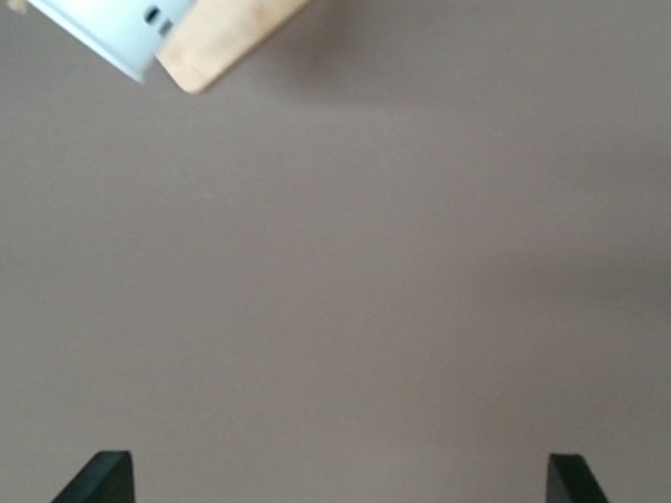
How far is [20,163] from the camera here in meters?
0.669

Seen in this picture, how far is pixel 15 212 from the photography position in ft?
2.236

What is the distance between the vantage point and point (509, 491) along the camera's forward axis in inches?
25.75

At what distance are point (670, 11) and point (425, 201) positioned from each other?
0.252 meters

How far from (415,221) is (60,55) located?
0.351m

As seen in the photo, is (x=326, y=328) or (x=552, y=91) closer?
(x=552, y=91)

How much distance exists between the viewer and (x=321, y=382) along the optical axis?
0.664 metres

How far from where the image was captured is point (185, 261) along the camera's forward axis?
2.169ft

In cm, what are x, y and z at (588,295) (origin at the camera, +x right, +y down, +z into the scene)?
(22.2, 3.9, 60.0)

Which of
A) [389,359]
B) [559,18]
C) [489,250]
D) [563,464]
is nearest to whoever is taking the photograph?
[563,464]

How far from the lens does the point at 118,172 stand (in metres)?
0.654

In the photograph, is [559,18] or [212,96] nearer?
[559,18]

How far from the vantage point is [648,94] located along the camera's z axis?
1.820 ft

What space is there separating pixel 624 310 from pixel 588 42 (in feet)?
0.758

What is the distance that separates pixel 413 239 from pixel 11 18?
0.411 metres

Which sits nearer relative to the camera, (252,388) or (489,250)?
(489,250)

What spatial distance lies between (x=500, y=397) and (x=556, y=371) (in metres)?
0.056

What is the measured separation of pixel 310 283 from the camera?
64.4 cm

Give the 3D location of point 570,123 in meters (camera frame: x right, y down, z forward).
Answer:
(0.197, -0.107, 0.571)

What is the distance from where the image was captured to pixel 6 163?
2.203ft

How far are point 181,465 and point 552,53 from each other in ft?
1.708

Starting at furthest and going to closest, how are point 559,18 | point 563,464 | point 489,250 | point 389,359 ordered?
point 389,359
point 489,250
point 559,18
point 563,464

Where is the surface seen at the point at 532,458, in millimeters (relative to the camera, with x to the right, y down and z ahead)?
(183, 191, 642)
